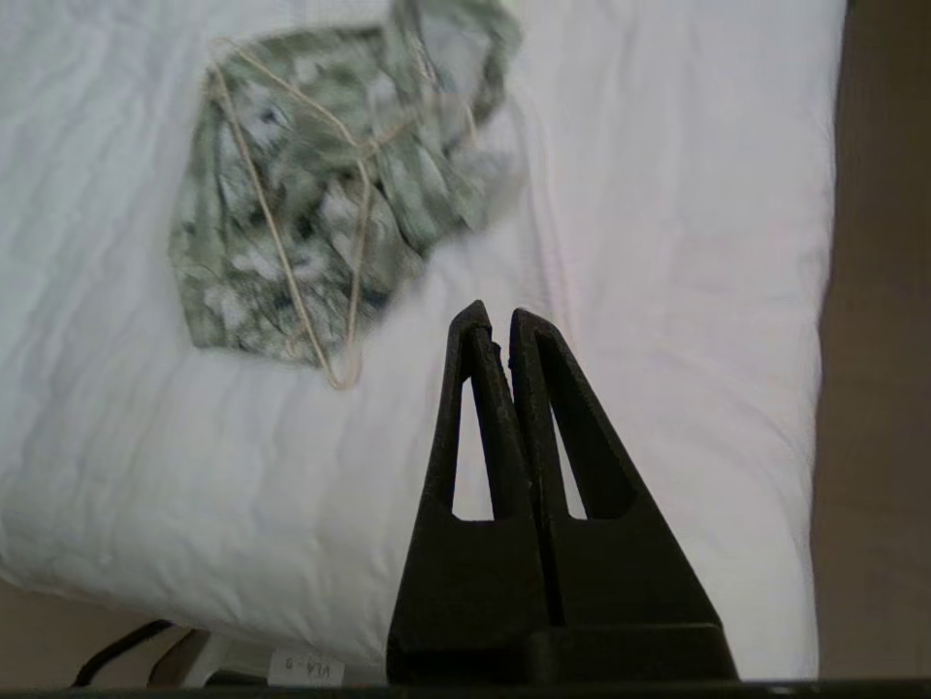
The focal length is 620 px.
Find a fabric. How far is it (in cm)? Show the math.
Pixel: (402, 76)
Edges: (189, 164), (505, 190)
Size in pixels = √((505 - 189)² + (190 - 164)²) = 317 px
Real size ≈ 33.3 cm
Distance from the camera = focal length · real size / size in pixels = 620 · 33.3 / 317 = 65.1 cm
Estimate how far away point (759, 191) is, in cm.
56.0
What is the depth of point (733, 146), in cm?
57.6
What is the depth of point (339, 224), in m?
0.574
